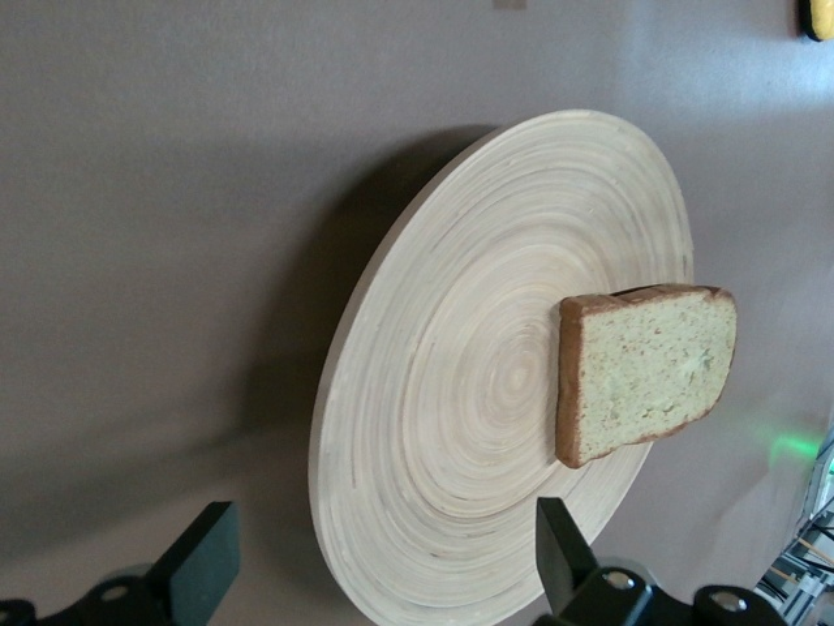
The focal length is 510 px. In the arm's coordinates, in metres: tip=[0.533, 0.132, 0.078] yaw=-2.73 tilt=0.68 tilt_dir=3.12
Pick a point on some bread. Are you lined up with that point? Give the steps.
Bread: pixel (645, 369)
Spot straight below the gripper: (329, 449)
Gap right in the image ≈ 0.227 m
Gap up in the image ≈ -0.035 m (measured parallel to the ground, though from here the point appears above the landing spot)
Image right, in the arm's axes = (cos(yaw), sin(yaw)) = (cos(-2.73), sin(-2.73)) = (-0.916, -0.400)
Image up, in the arm's axes = (-sin(yaw), cos(yaw)) = (0.400, -0.916)
Move = gap right * image right + gap up * image up = 0.227 * (-0.916, -0.400) + (-0.035) * (0.400, -0.916) = (-0.222, -0.059) m
New position = tip + move = (0.533, 0.132) + (-0.222, -0.059) = (0.311, 0.073) m
Length of the move = sqrt((-0.222)^2 + (-0.059)^2) = 0.230 m
Lined up (within 0.02 m)? 0.230 >= 0.02, so no
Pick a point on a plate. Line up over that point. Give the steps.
Plate: pixel (456, 393)
Spot straight below the gripper: (329, 449)
Gap right in the image ≈ 0.089 m
Gap up in the image ≈ -0.018 m (measured parallel to the ground, though from here the point appears above the landing spot)
Image right, in the arm's axes = (cos(yaw), sin(yaw)) = (cos(-2.73), sin(-2.73)) = (-0.916, -0.400)
Image up, in the arm's axes = (-sin(yaw), cos(yaw)) = (0.400, -0.916)
Move = gap right * image right + gap up * image up = 0.089 * (-0.916, -0.400) + (-0.018) * (0.400, -0.916) = (-0.089, -0.019) m
New position = tip + move = (0.533, 0.132) + (-0.089, -0.019) = (0.444, 0.113) m
Length of the move = sqrt((-0.089)^2 + (-0.019)^2) = 0.091 m
Lined up to begin with (within 0.02 m)? 0.091 >= 0.02, so no
